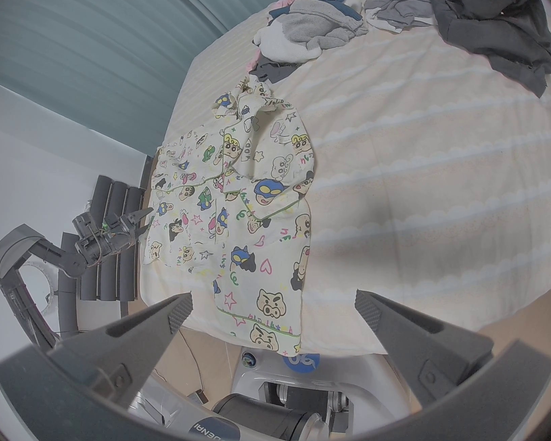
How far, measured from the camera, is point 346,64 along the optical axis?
26.1cm

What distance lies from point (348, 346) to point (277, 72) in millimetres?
545

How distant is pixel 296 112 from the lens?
295mm

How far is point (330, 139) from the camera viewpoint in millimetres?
255

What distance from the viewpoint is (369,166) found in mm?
218

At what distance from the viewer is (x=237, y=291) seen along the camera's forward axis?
0.272 metres

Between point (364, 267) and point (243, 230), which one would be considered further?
point (243, 230)

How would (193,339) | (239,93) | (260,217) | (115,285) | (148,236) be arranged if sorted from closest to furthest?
(260,217) → (239,93) → (148,236) → (193,339) → (115,285)

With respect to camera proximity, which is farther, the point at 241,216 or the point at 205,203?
the point at 205,203

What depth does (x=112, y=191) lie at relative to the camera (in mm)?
1356

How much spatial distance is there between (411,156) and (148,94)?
1.925 metres

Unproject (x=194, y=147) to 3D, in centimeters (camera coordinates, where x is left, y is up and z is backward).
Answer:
(23.4, 21.0, -45.2)

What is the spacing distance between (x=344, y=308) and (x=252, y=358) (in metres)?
0.378

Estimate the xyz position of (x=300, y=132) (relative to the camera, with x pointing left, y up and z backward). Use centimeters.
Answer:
(-4.3, 14.8, -27.3)

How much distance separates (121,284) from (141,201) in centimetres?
90.9

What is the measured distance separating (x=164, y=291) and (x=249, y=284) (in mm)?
277

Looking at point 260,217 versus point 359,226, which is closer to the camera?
point 359,226

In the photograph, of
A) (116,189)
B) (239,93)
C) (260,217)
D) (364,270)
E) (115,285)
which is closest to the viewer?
(364,270)

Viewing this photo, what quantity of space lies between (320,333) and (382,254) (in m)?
0.130

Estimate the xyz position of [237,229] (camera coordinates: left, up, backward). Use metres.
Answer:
(0.063, -0.015, -0.289)

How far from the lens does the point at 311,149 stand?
9.96 inches

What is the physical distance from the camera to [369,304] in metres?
0.083

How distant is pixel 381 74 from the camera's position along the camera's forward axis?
0.223m
